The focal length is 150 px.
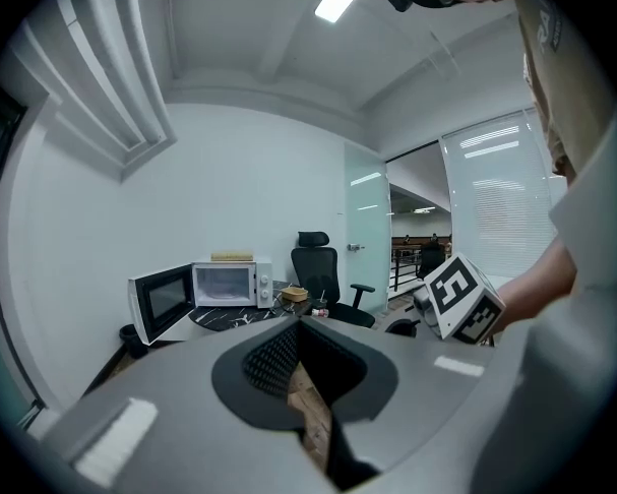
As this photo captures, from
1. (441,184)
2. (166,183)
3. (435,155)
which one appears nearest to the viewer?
(166,183)

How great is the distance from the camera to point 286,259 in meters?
1.512

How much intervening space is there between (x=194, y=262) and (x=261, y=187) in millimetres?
970

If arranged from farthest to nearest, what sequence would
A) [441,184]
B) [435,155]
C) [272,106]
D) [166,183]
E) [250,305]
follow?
[441,184] > [435,155] > [272,106] > [166,183] > [250,305]

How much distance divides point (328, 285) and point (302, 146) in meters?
1.521

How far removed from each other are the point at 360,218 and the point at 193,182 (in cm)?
186.7

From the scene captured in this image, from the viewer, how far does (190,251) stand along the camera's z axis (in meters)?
1.119

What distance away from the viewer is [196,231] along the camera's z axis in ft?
3.722

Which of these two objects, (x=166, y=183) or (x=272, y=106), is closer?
(x=166, y=183)

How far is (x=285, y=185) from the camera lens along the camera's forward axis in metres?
1.471

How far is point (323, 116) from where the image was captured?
1.828 m

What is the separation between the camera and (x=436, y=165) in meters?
2.859

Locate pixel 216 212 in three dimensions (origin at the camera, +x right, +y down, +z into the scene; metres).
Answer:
(-0.812, -0.298, 1.201)

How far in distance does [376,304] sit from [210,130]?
9.601 feet

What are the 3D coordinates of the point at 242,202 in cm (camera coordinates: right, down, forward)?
(-60.3, -40.5, 130.0)

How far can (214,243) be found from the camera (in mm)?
1213

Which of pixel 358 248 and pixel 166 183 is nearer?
pixel 166 183

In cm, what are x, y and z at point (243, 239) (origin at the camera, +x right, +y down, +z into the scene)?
(-59.2, -6.8, 132.5)

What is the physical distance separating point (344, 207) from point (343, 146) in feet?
2.757

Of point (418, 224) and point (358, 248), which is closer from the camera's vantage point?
point (358, 248)

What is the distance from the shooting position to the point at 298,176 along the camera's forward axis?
1.528 meters

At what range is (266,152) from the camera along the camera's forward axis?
1366 millimetres

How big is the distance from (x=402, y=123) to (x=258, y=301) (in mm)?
2877
